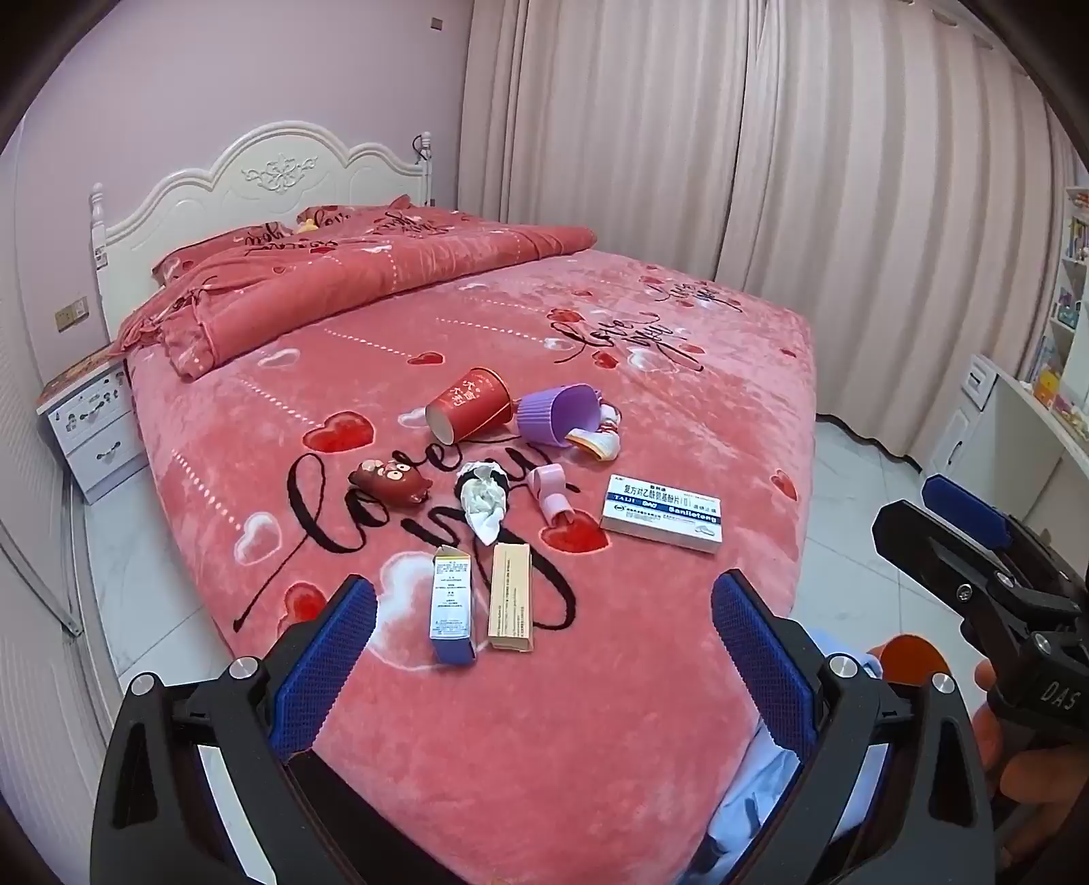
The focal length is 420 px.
Operator: From the pink bed at column 613, row 715, how far is the tipped red paper cup at column 470, row 406?
A. 49.1 centimeters
B. 32.7 centimeters
Robot: B. 32.7 centimeters
Operator: Which has the larger depth value, the crumpled tissue at column 485, row 501 or the small blue box at column 453, row 608?
A. the crumpled tissue
B. the small blue box
Robot: A. the crumpled tissue
Operator: Jaw opening for the tipped purple cup at column 555, row 414?
A. 6.5 centimeters
B. 2.1 centimeters
C. 3.7 centimeters
Robot: A. 6.5 centimeters
Operator: I'm curious how wide the brown toy at column 390, row 480 is.
A. 4.0 centimeters
B. 1.8 centimeters
C. 0.9 centimeters
Robot: A. 4.0 centimeters
Operator: Which is nearer to us in this shot, the pink bed at column 613, row 715 or the folded quilt at column 354, row 286?
A. the pink bed
B. the folded quilt
Robot: A. the pink bed
Operator: width of the crumpled tissue at column 485, row 501?
A. 4.0 centimeters
B. 2.2 centimeters
C. 1.2 centimeters
Robot: A. 4.0 centimeters
Operator: Tell me if the tan box at column 512, row 598 would slide into a 7 centimeters opening without touching the sides.
A. Yes
B. No
Robot: A. Yes
